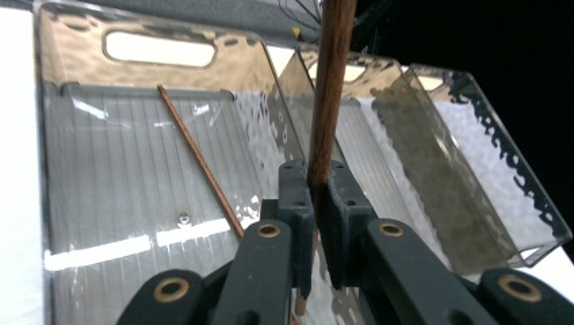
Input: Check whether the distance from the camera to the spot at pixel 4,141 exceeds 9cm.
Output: Yep.
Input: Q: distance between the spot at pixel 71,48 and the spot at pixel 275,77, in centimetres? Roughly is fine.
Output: 15
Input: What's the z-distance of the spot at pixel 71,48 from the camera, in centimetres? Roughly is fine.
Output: 21
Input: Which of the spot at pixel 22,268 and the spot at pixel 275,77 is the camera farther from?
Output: spot at pixel 275,77
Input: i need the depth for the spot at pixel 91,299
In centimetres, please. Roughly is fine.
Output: 18
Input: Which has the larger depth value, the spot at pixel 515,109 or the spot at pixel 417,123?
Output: spot at pixel 515,109
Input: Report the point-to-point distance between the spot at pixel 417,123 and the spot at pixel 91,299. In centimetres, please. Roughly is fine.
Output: 36
